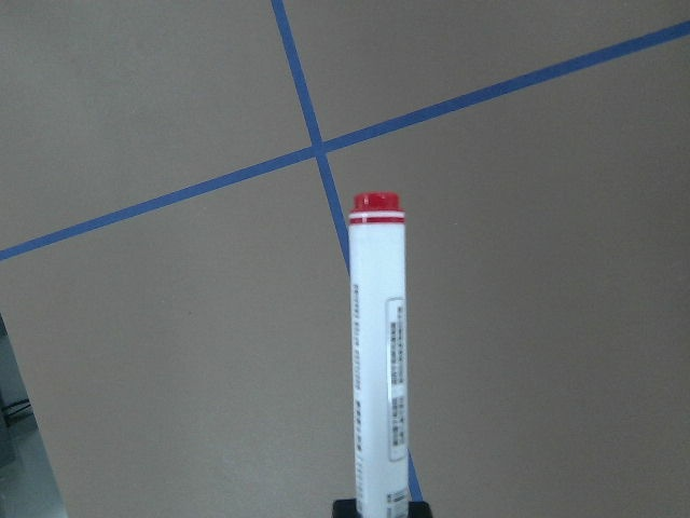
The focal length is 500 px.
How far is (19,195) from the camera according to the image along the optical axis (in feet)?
1.697

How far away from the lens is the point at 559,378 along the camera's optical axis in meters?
0.428

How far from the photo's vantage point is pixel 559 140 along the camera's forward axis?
40.3 centimetres

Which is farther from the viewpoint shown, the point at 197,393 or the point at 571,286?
the point at 197,393

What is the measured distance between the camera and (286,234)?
0.463 meters

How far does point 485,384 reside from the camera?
443mm

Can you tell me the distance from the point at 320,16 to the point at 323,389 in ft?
1.097

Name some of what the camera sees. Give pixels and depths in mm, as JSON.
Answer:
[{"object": "red-capped marker", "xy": [377, 357], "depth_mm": 125}, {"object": "blue tape lines", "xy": [315, 146], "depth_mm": 446}]

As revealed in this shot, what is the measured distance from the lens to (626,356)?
415mm

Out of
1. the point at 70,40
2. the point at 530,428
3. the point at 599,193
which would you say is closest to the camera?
the point at 599,193

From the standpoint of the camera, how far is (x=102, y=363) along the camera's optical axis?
0.524m

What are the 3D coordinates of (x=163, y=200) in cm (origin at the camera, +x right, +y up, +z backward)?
(-17.6, 5.9, -48.4)

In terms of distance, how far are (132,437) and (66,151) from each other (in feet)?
0.992

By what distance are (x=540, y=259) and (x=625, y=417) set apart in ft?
0.498

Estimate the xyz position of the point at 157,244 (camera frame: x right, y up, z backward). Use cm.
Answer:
(-18.4, 1.6, -49.2)

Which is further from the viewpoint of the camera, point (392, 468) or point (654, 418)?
point (654, 418)

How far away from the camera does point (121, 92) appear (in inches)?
18.82

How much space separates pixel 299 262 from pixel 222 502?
26.7 centimetres
